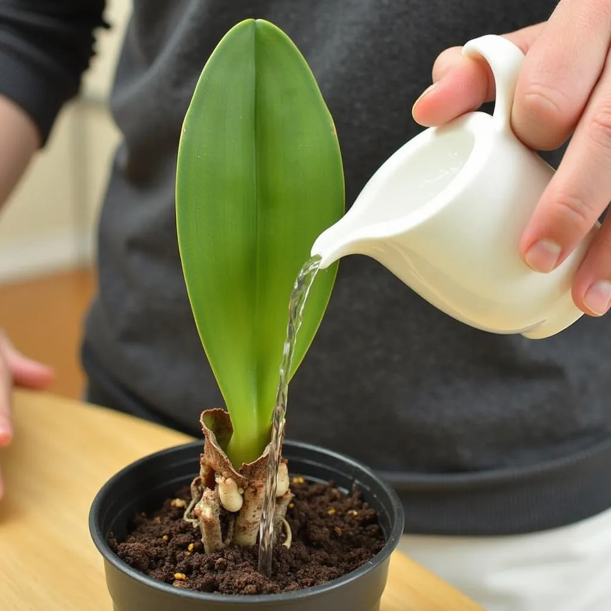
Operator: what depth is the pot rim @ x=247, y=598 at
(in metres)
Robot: 0.397 metres
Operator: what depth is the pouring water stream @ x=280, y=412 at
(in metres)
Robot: 0.443 metres
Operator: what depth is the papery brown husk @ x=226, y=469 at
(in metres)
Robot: 0.440 metres
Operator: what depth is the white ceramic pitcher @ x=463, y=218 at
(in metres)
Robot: 0.391 metres
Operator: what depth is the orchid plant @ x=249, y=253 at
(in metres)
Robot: 0.447 metres
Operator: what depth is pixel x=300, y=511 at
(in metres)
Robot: 0.474 metres
